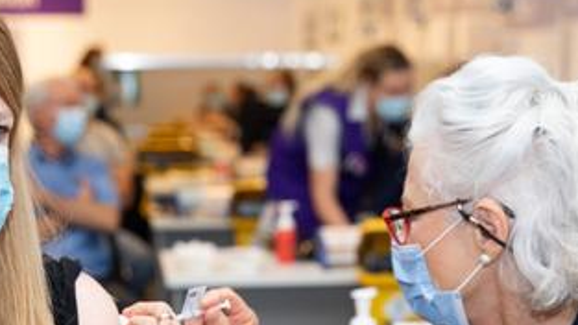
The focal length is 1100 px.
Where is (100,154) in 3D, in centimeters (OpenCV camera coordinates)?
(-77, -3, 451)

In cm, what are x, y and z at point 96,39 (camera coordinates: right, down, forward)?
(-228, -146, 1310)

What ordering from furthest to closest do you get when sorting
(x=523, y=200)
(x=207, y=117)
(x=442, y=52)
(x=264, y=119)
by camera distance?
(x=207, y=117) > (x=264, y=119) > (x=442, y=52) > (x=523, y=200)

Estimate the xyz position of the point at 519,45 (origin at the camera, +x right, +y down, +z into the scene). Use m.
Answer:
(1.09, -0.55, 5.36)

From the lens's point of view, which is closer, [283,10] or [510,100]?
[510,100]

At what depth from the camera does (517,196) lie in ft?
5.02

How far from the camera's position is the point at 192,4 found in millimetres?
13461

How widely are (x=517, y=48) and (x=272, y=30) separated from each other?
8.48 metres

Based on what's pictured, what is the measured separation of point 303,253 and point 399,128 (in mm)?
711

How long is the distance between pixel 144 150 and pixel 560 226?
7.75m

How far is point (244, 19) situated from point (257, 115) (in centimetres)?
430

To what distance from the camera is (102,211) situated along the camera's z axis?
164 inches

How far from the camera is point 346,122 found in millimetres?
4521

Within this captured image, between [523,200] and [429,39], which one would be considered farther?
[429,39]

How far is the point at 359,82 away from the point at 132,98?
8.56 meters

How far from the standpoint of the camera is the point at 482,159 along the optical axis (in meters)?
1.55

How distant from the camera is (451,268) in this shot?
162cm

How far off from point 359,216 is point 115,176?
3.78 ft

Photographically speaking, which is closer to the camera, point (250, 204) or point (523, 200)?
point (523, 200)

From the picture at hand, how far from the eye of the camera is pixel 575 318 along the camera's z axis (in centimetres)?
158

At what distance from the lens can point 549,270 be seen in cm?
150

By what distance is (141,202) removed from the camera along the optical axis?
687 cm

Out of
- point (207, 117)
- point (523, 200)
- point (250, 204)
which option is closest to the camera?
point (523, 200)
